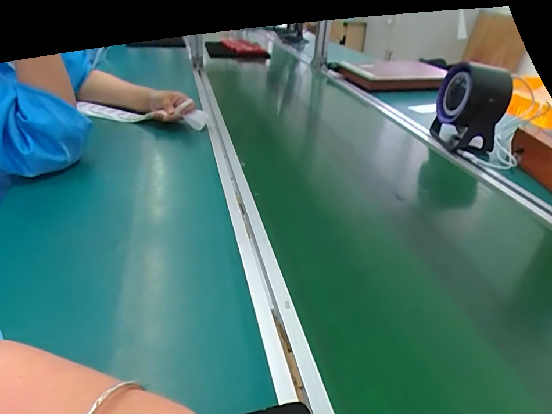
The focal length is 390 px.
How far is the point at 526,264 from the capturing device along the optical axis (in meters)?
0.77

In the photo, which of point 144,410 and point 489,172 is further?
point 489,172

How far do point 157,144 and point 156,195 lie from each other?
0.771 feet

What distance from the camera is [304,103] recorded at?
2.37m

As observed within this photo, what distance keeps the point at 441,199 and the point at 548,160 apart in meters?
0.23

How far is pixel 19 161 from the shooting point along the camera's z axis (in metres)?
0.58

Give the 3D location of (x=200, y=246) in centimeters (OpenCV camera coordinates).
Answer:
(-14.4, 7.5, 74.5)

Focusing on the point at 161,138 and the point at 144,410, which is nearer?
the point at 144,410

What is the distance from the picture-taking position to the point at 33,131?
570mm

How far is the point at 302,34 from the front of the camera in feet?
7.41

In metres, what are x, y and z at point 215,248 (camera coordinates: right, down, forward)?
(-0.120, 0.082, 0.774)

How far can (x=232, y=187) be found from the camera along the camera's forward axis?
64.9 centimetres

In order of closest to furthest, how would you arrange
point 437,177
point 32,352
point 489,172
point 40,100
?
point 32,352
point 40,100
point 489,172
point 437,177

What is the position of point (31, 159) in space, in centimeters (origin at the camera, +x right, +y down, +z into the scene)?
(-36.4, -7.1, 58.0)

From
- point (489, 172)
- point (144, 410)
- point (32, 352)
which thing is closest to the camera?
point (144, 410)

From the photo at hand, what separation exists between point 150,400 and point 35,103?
1.628 feet

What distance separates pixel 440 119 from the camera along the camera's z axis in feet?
2.83

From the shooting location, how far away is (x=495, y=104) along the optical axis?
752 millimetres

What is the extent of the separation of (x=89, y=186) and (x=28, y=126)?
0.393 feet

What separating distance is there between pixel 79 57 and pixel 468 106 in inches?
34.84

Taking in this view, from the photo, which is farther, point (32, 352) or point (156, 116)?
point (156, 116)

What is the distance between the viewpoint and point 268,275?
418 mm

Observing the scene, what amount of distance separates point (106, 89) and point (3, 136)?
51.0 centimetres
